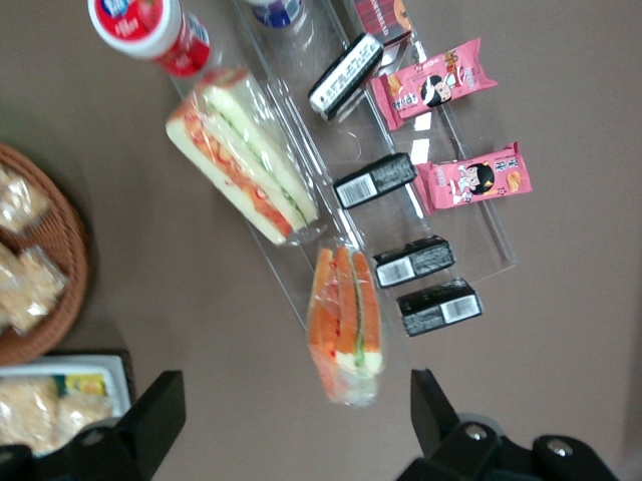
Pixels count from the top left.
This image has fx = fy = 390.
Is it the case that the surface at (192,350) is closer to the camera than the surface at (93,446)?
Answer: no
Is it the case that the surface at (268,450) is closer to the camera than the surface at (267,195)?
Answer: no
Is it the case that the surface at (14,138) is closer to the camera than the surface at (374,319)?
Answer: no
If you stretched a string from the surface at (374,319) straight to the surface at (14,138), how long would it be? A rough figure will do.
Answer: 52 centimetres
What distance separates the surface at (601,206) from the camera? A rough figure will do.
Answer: 48 centimetres
